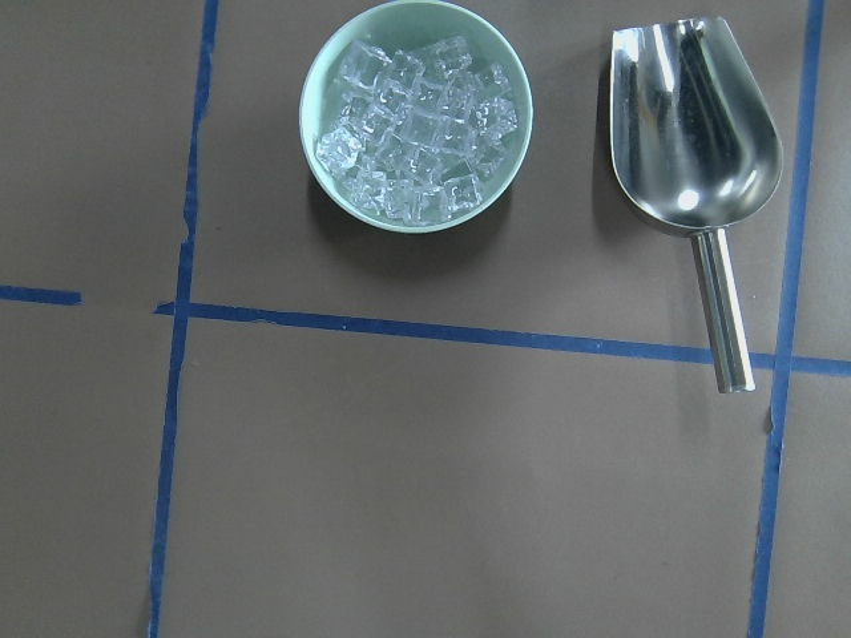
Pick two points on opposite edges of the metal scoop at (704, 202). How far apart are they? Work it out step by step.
Actual size ≈ 7.6 cm
Edge pixels: (654, 222), (779, 174)
Apparent size = sqrt((779 - 654)^2 + (222 - 174)^2) = 134 px
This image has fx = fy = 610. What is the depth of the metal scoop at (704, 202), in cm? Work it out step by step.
Depth = focal length * actual size / apparent size = 610 * 7.6 / 134 = 34.6 cm
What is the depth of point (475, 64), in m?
0.376
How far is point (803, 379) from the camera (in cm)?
39.9
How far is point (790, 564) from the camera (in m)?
0.399
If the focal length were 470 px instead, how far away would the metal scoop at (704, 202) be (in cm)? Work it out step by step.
Depth = focal length * actual size / apparent size = 470 * 7.6 / 134 = 26.7 cm
